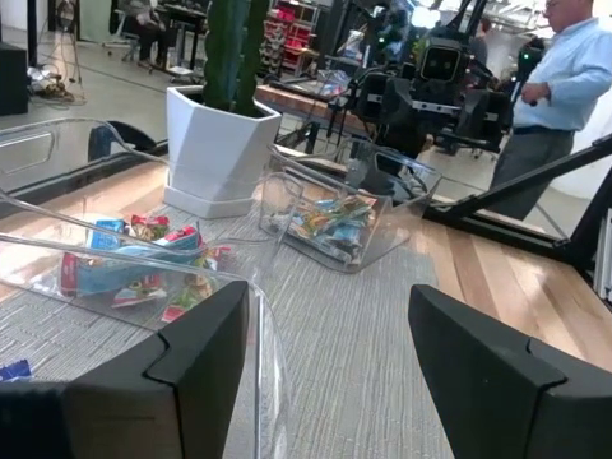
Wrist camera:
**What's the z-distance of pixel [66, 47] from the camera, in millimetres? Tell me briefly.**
Seen from the camera, pixel [66, 47] lies at a depth of 4529mm.

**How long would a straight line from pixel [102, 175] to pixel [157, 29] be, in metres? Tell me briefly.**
The vector from pixel [102, 175] to pixel [157, 29] has a length of 5.049m.

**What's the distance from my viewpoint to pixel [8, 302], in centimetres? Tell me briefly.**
Pixel [8, 302] is at a depth of 32.0cm.

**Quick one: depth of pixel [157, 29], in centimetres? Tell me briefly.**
Measured from the camera, pixel [157, 29] is 482.9cm away.

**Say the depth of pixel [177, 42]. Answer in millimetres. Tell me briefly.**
From the viewpoint of this photo, pixel [177, 42] is 4908mm away.

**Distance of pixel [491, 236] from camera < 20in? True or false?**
false

